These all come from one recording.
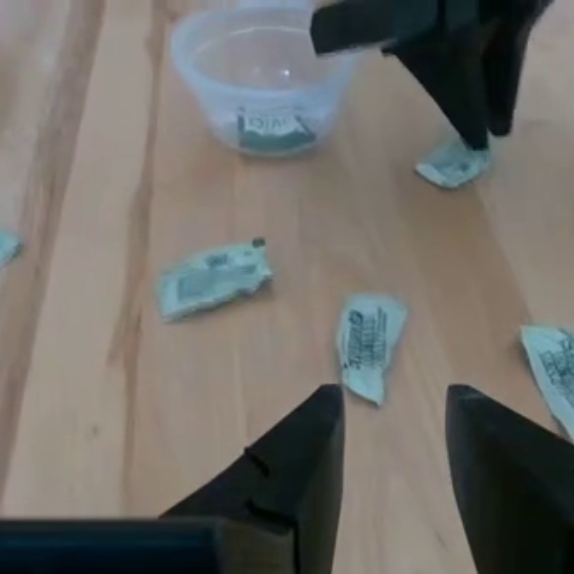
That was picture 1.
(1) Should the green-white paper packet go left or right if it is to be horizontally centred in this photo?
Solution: left
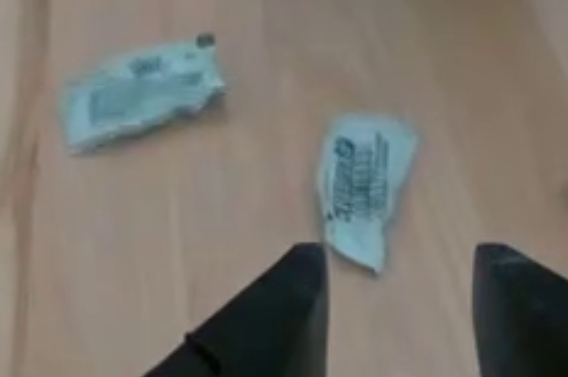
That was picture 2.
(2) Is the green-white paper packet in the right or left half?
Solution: right
